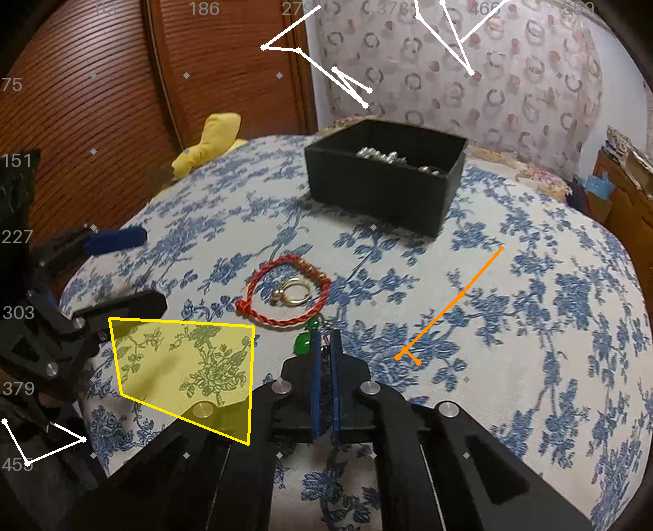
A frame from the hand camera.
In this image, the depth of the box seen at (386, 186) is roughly 7.3 in.
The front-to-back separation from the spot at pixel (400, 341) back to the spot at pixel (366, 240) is 2.4 in.
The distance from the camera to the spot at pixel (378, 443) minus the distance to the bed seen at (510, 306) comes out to -3.2 in.
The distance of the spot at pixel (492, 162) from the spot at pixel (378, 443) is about 51.3 in.
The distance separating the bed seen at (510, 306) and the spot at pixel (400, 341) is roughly 3.5 in.
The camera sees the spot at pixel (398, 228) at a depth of 8.1 in.
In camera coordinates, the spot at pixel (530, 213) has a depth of 8.2 in.
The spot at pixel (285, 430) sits 2.6 in from the camera.
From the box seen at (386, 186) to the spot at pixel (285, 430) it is 7.0 in.
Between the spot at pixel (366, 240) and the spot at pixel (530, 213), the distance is 8.0 in.
